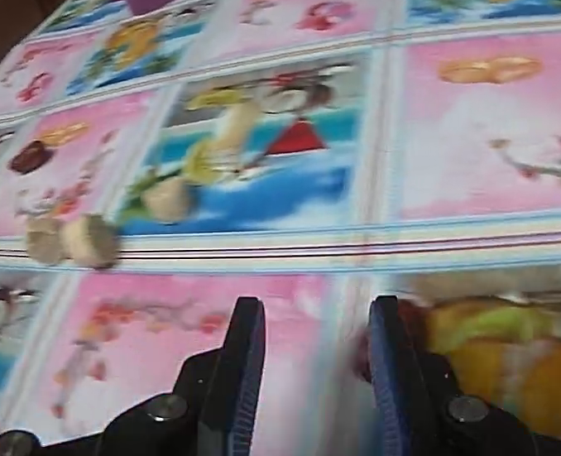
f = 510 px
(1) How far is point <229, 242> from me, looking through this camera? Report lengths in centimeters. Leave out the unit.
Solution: 22.0
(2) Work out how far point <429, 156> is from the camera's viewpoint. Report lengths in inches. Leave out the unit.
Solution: 8.4
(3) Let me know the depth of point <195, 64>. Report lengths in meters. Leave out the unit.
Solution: 0.344
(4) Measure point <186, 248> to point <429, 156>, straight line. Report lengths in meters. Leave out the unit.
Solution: 0.115
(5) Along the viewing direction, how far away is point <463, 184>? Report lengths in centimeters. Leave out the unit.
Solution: 19.7
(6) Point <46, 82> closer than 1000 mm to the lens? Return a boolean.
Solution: True
